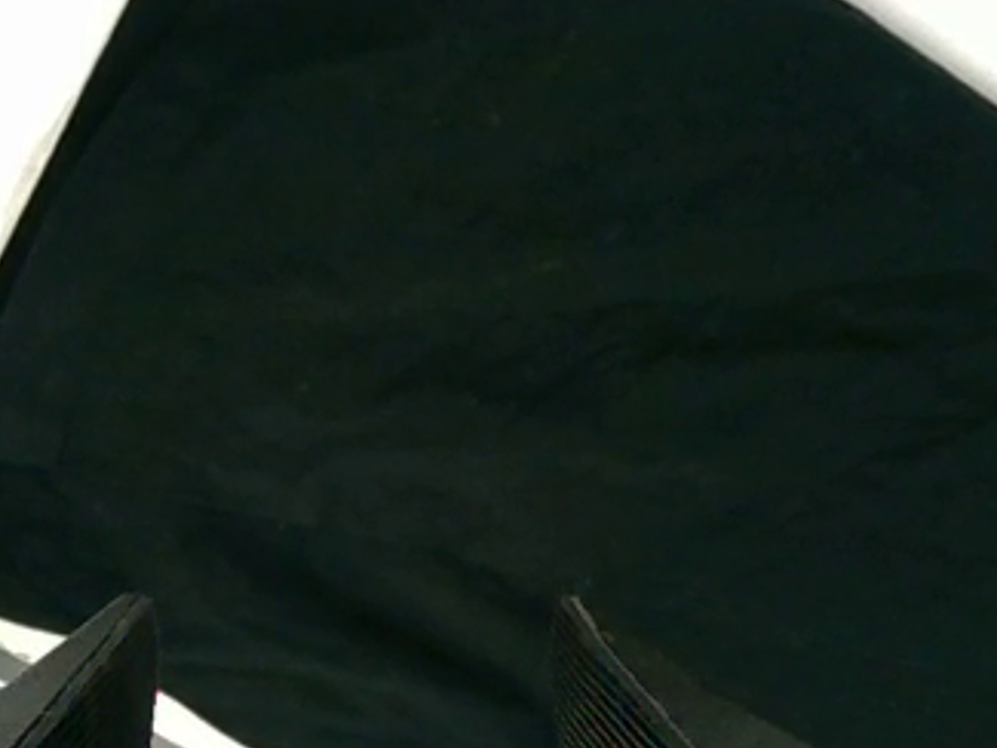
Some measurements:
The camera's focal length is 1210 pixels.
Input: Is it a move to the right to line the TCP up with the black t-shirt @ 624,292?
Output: yes
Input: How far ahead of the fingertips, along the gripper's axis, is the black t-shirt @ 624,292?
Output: Still 15.8 centimetres.
